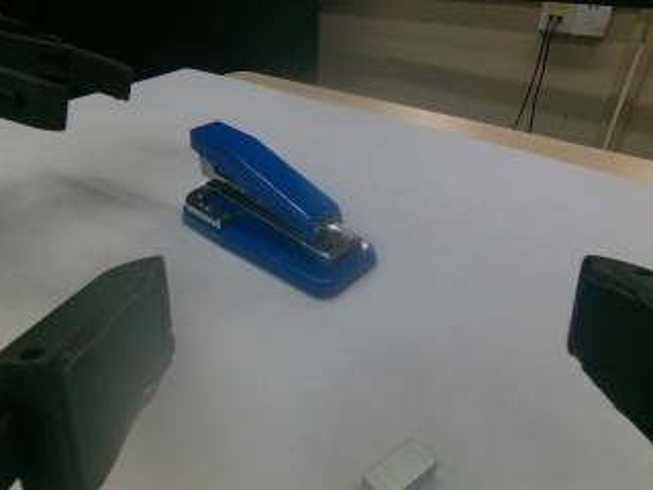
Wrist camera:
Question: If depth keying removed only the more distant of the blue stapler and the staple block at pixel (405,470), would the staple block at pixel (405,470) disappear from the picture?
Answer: no

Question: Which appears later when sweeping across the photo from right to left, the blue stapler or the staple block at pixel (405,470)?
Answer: the blue stapler

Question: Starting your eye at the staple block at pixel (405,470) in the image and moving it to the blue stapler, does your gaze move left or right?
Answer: left

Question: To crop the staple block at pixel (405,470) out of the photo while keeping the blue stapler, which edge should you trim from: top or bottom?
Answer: bottom

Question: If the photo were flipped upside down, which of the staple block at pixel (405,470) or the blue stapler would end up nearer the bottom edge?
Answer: the blue stapler

